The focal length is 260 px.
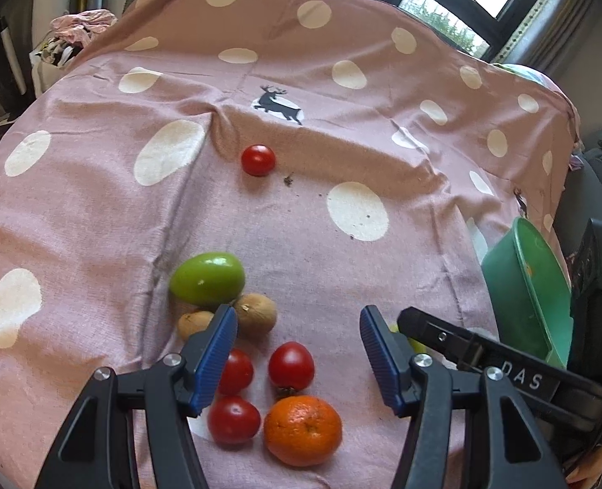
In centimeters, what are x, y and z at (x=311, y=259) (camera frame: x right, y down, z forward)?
(0.8, 1.2, 19.5)

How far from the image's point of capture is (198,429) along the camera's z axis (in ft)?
0.343

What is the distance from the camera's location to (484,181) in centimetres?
40.5

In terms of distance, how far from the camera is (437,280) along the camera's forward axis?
0.711ft

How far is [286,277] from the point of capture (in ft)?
0.593

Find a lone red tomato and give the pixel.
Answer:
(258, 160)

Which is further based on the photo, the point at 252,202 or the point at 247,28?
the point at 247,28

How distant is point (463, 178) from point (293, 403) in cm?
42.8

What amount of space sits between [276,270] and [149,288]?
90mm

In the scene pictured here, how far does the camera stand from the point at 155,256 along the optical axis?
4.95 inches

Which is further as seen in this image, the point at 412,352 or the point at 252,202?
the point at 252,202

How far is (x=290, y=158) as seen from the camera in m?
0.236

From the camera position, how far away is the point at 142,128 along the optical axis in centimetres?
19.0

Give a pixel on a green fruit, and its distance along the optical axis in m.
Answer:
(208, 276), 0.134 m

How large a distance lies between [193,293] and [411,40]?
2.017 feet

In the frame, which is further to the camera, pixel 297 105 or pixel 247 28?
pixel 247 28

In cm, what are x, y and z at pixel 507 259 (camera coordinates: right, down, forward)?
(20.2, 1.4, 19.0)

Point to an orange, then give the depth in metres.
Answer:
(303, 430), 0.099 metres

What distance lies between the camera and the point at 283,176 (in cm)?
23.1

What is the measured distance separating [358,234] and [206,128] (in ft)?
0.533
